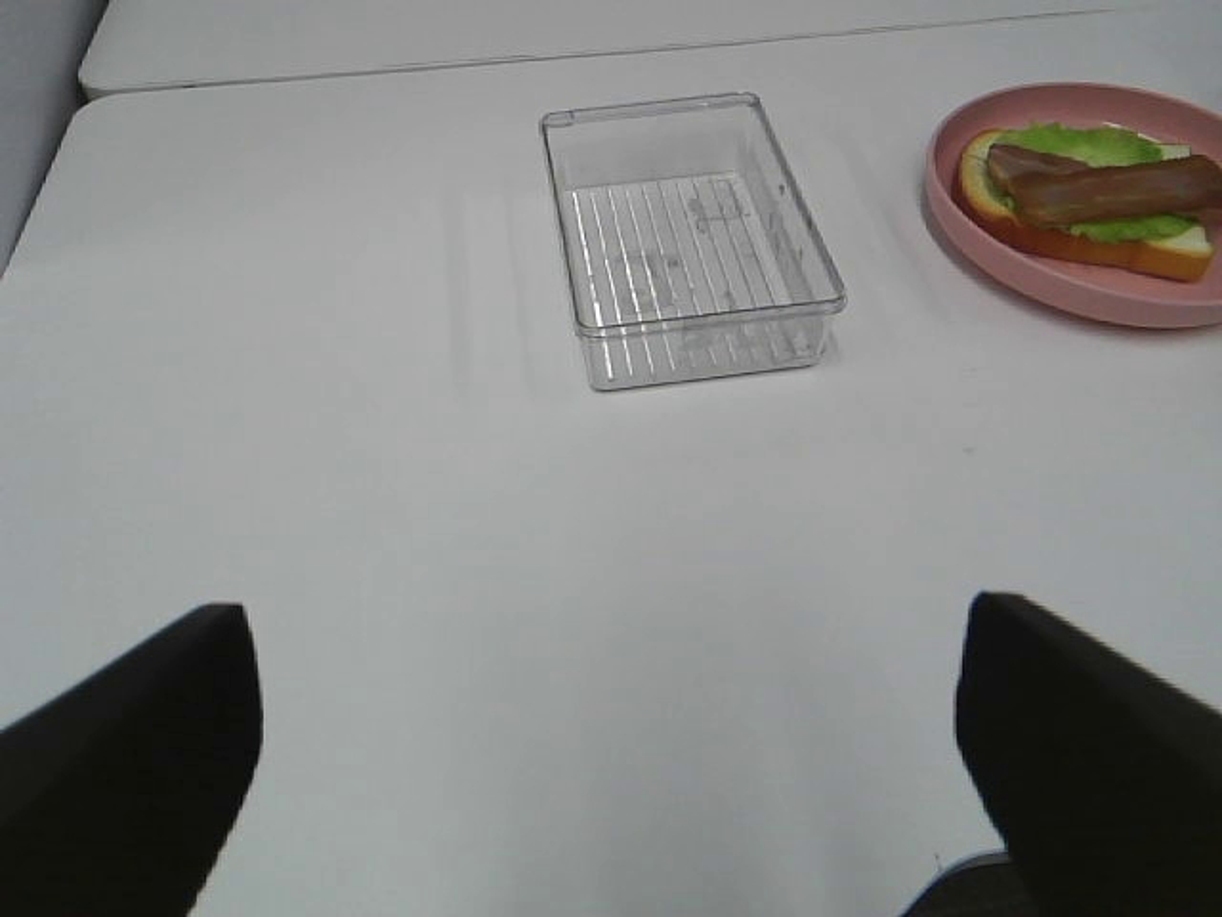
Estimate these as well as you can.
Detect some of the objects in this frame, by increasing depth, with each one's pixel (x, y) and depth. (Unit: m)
- pink plate: [1108, 295]; 0.485 m
- sandwich: [1100, 195]; 0.519 m

